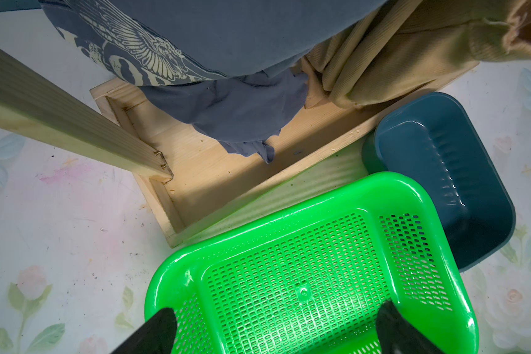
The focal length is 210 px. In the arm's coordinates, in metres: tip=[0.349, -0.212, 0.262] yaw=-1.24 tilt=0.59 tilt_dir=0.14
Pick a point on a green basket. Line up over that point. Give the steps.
Green basket: at (276, 292)
Spot straight below the gripper: (256, 243)
Offset right in the image ≈ 0.032 m
Offset up in the image ≈ -0.073 m
Image right, in the arm's axes = (cos(yaw), sin(yaw)) = (cos(-1.24), sin(-1.24)) = (0.325, -0.946)
Image up, in the arm's axes = (-sin(yaw), cos(yaw)) = (0.946, 0.325)
Move = offset right × image right + offset up × image up = 0.032 × (0.325, -0.946) + (-0.073) × (0.946, 0.325) = (-0.059, -0.054) m
Target = tip + move = (0.349, -0.212) + (-0.059, -0.054) = (0.290, -0.266) m
Distance to move = √((-0.059)² + (-0.054)²) = 0.080 m
Already lined up (within 0.02 m)? 0.080 ≥ 0.02, so no
